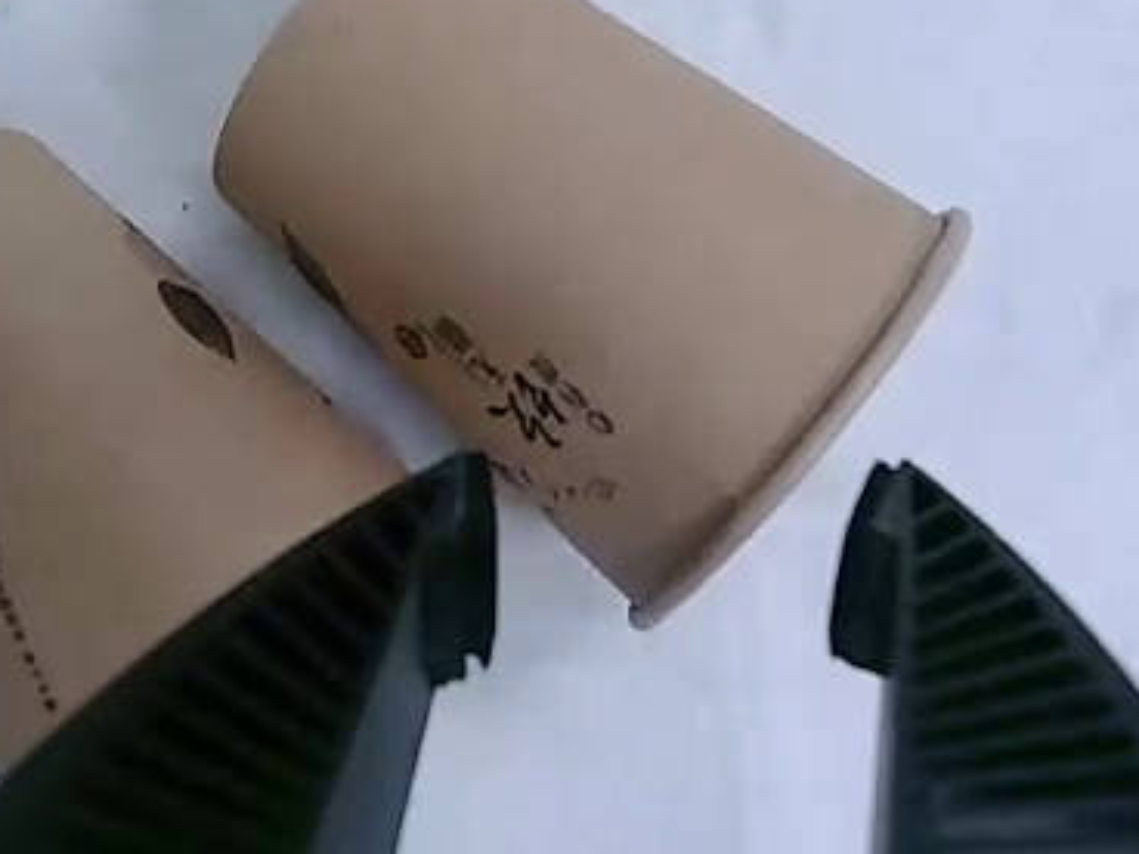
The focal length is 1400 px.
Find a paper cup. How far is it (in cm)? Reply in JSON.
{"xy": [639, 286], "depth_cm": 17.0}
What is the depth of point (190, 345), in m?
0.18
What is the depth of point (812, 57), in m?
0.23
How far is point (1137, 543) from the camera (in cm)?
23.8
